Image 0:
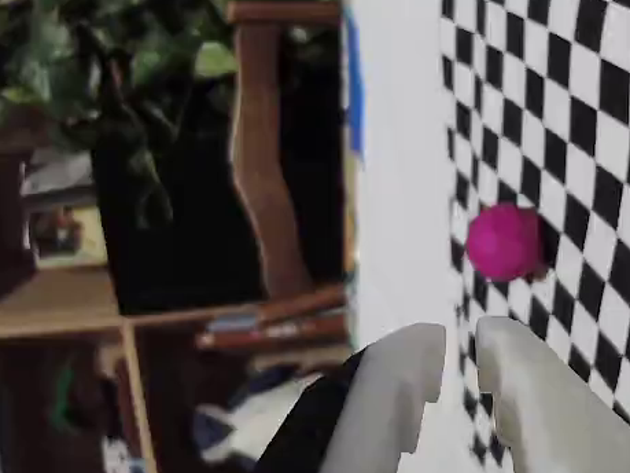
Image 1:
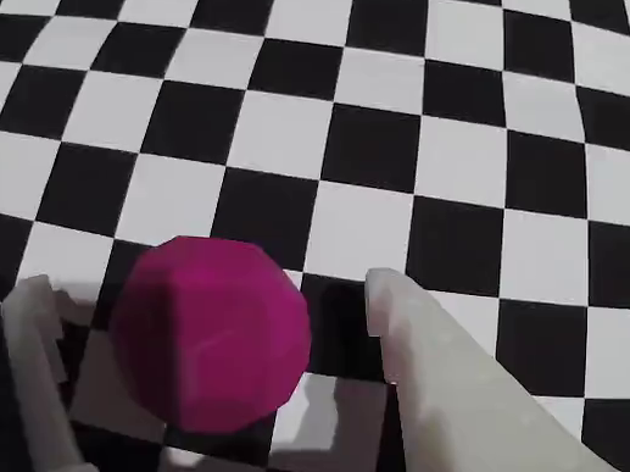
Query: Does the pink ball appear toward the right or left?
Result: left
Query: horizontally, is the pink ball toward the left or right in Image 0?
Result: right
